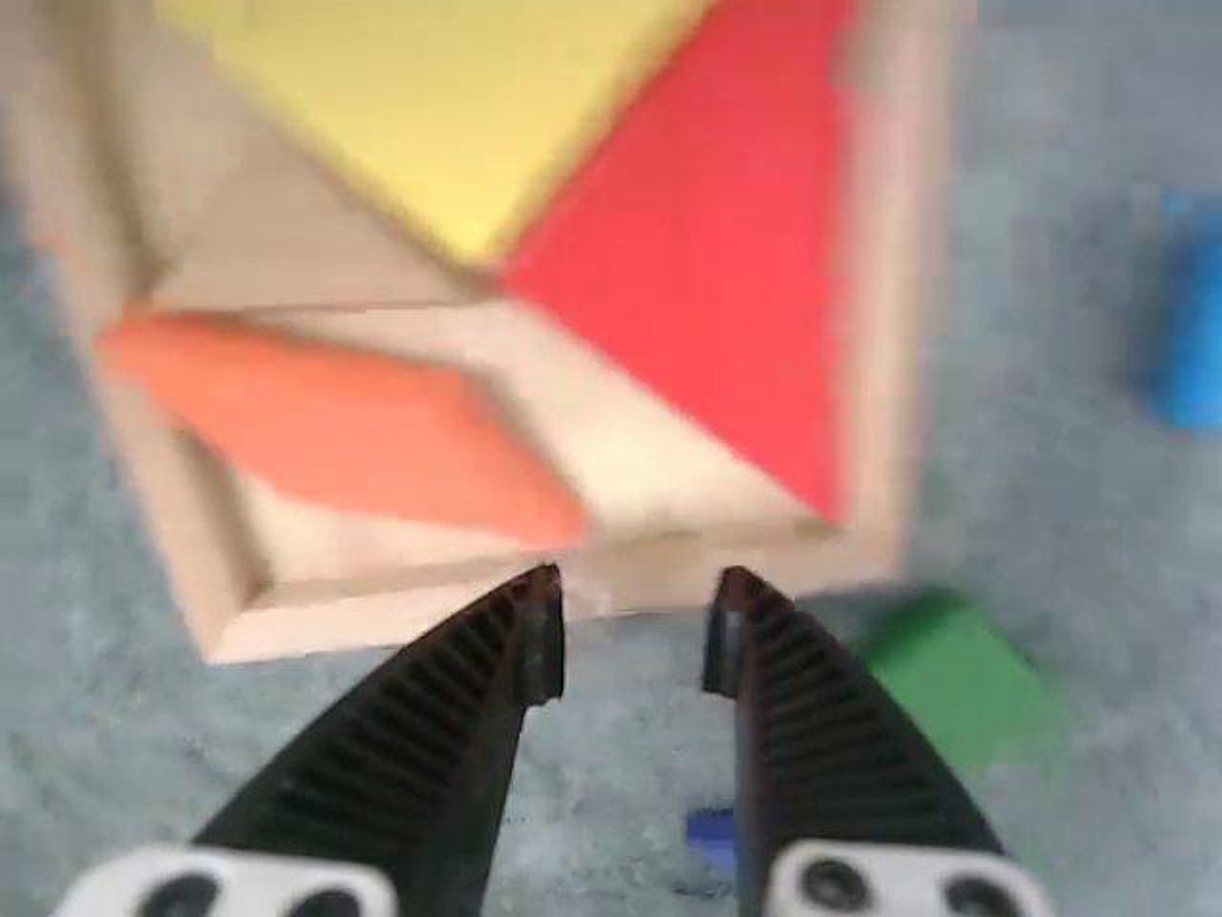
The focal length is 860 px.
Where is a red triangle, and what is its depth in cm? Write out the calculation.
Pixel: (684, 249)
Endpoints: (515, 252), (833, 258)
Size in pixels = sqrt((833 - 515)^2 + (258 - 252)^2) = 318 px
True size: about 4.5 cm
Depth = focal length * true size / size in pixels = 860 * 4.5 / 318 = 12.2 cm
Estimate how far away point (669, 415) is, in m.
0.14
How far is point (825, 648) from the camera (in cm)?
10.6
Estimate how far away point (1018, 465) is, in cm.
14.9
